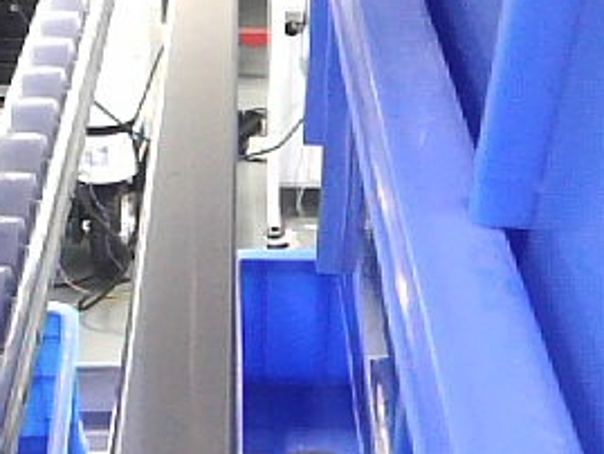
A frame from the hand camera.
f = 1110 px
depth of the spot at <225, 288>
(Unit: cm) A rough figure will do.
~43 centimetres
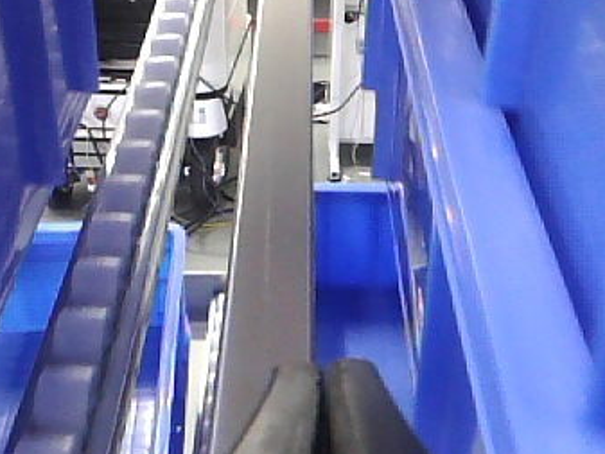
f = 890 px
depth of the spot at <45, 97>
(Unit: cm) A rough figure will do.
~43 centimetres
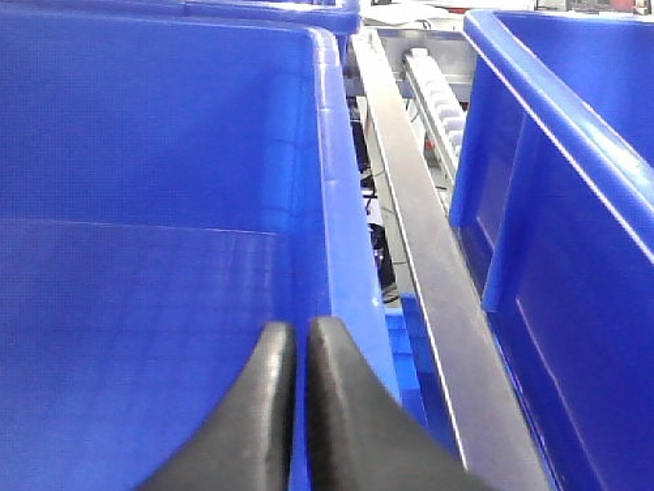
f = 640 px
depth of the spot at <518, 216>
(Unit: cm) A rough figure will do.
~38 centimetres
